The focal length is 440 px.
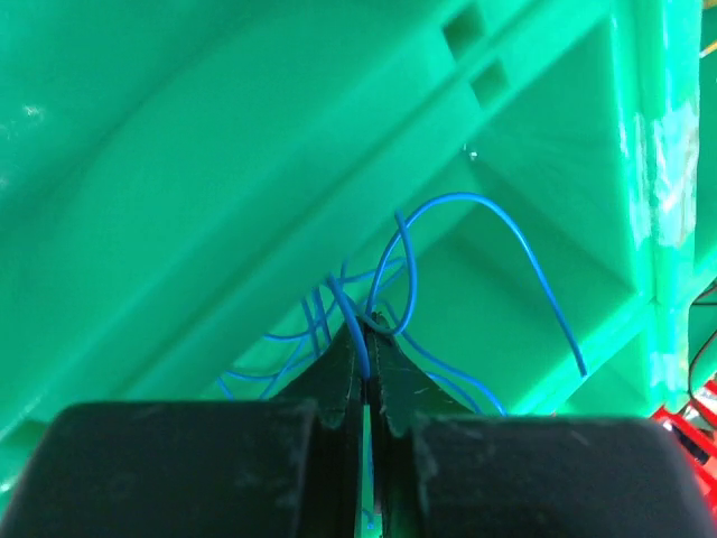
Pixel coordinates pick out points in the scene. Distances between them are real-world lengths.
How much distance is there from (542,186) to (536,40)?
0.250 ft

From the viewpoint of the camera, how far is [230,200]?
63 millimetres

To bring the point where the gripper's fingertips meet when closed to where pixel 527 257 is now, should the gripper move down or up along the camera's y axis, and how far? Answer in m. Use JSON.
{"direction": "up", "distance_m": 0.024}

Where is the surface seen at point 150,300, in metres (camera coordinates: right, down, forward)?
(-0.032, 0.005, 0.065)

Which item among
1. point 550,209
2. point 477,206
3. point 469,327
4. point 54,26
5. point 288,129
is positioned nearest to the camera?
point 288,129

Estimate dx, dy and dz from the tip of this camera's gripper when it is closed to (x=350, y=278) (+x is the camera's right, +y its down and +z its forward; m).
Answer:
(-0.007, -0.016, 0.029)

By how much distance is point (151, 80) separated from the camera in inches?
4.44

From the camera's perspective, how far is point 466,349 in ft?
0.54

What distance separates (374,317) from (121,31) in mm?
102

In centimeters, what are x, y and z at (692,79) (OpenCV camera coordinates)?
(6.3, -3.7, 8.3)

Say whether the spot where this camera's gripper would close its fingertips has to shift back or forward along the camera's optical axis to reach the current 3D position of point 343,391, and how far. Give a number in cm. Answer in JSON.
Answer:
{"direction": "back", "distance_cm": 6.7}

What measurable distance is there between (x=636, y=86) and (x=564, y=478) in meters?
0.08

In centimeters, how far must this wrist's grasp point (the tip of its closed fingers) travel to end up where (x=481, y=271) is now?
5.8

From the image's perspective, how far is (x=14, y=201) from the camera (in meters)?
0.11

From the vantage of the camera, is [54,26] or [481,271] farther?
[481,271]

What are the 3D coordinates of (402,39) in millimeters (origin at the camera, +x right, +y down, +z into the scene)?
(5, -32, 61)

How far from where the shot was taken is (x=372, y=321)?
0.442 feet

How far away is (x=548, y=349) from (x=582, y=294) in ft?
0.07

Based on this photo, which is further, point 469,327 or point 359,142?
point 469,327

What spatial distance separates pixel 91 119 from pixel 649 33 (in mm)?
125

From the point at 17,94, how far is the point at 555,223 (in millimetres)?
158

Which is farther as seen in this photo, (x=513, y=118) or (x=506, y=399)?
(x=506, y=399)

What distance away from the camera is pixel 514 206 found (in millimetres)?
168

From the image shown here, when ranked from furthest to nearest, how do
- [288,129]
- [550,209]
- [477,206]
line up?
[477,206] > [550,209] > [288,129]

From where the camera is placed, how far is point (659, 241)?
118 mm

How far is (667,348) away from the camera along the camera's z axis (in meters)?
0.17

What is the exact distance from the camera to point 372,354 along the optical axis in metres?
0.11
